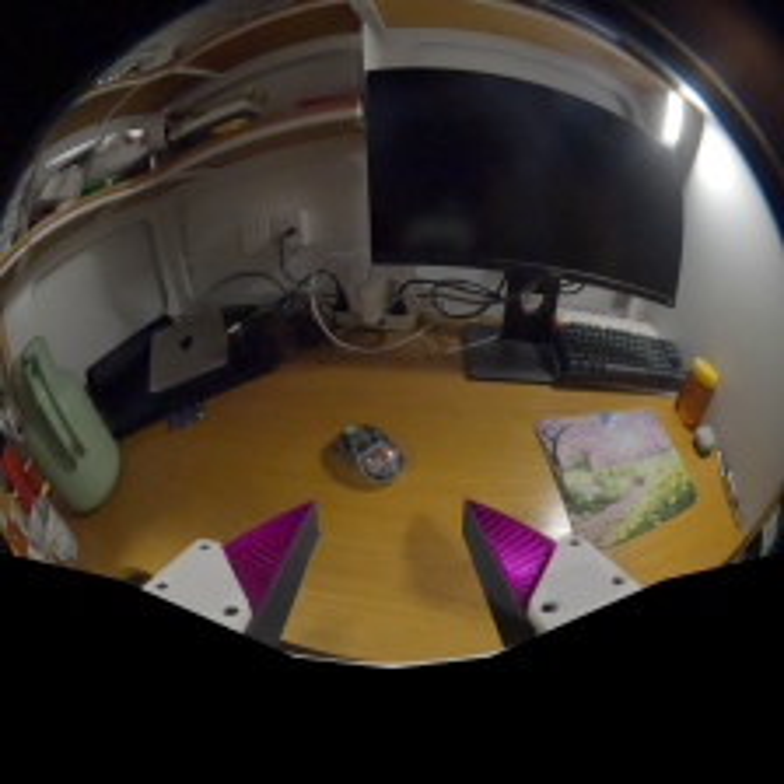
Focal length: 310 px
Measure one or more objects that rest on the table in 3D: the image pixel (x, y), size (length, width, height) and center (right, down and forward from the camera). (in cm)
- computer mouse: [362, 449], [8.6, 5.2, 2.9], [-2.8, 7.7, 36.0] cm

